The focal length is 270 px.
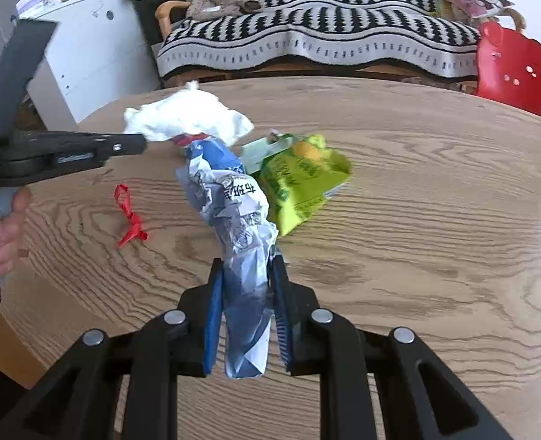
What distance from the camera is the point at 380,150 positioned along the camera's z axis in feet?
0.905

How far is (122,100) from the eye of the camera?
1.739 ft

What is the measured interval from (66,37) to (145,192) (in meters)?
1.322

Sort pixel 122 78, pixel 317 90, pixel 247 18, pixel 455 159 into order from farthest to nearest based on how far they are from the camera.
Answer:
pixel 122 78 → pixel 247 18 → pixel 317 90 → pixel 455 159

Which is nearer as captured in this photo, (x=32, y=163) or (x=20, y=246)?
(x=32, y=163)

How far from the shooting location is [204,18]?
0.982m

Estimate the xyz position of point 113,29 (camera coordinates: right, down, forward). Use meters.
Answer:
(-0.905, -1.112, 1.076)

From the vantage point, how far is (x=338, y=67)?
0.867 m

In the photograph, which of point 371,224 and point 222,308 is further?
point 371,224

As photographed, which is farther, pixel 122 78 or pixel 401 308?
pixel 122 78

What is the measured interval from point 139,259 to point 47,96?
1.386m

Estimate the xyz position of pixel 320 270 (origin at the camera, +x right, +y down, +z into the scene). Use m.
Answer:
(0.037, 0.038, 0.197)

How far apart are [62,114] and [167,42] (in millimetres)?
661

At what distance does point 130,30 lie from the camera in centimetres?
120.2

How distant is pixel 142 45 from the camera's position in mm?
1345

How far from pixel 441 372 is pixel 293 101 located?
38.6cm

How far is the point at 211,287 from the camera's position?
95 mm

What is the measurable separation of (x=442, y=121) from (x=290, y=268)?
0.302 meters

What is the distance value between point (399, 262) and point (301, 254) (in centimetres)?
7.8

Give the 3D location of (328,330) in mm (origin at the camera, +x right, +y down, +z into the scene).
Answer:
(17, 32, 72)

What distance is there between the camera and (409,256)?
19.1cm

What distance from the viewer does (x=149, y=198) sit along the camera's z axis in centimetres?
27.6

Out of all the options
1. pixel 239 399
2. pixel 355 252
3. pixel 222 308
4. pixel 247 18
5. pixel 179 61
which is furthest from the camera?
pixel 179 61
